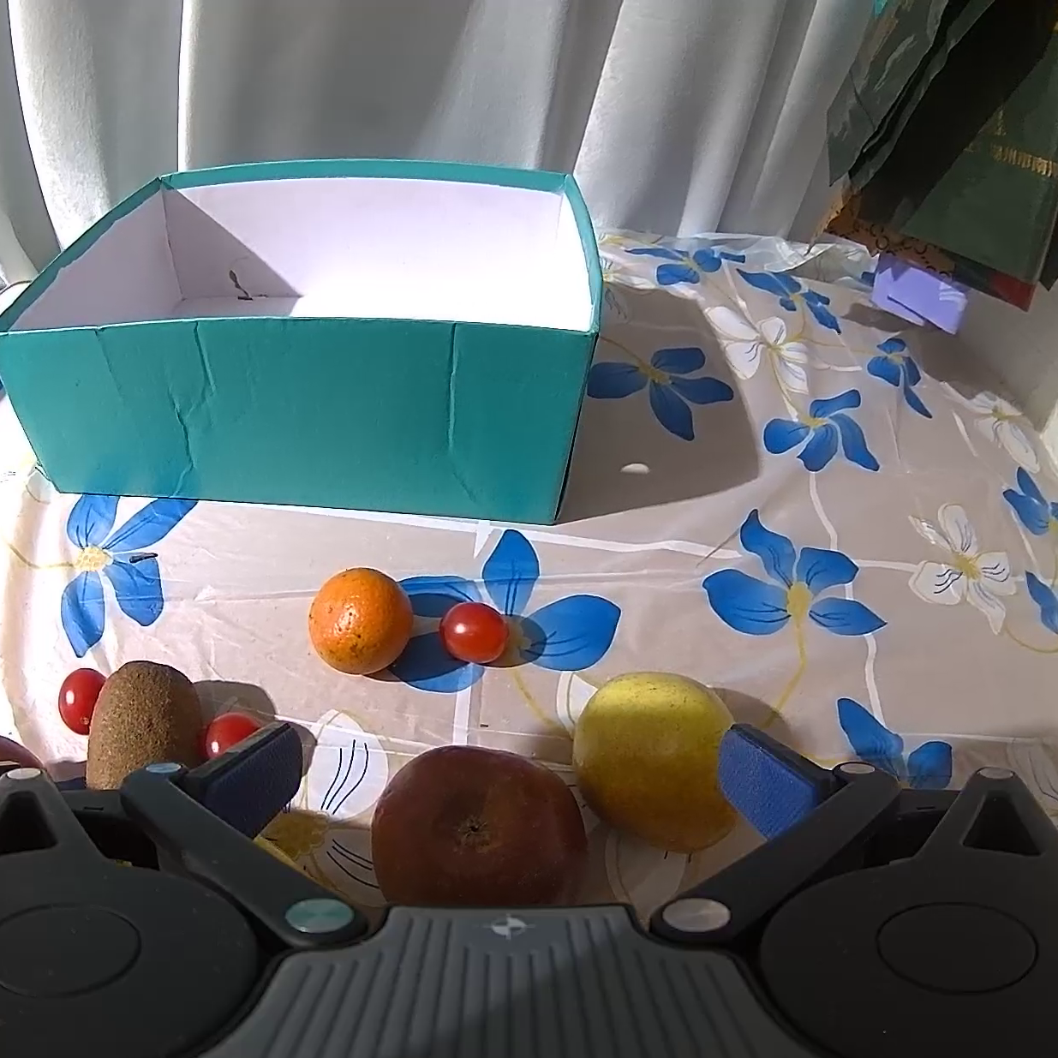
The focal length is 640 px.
Which object, the teal box at pixel (x=368, y=334) or the cherry tomato at pixel (x=473, y=632), has the smaller real-world dimensions?
(a) the cherry tomato
(b) the teal box
a
Taking the yellow pear-like fruit at pixel (x=649, y=736) as the starting point, is the teal box at pixel (x=368, y=334) up or down in the frame?
(a) up
(b) down
a
If the robot picked up the cherry tomato at pixel (x=473, y=632), which way would it have to carry it in the image to reach the teal box at pixel (x=368, y=334), down or up?
(a) up
(b) down
a
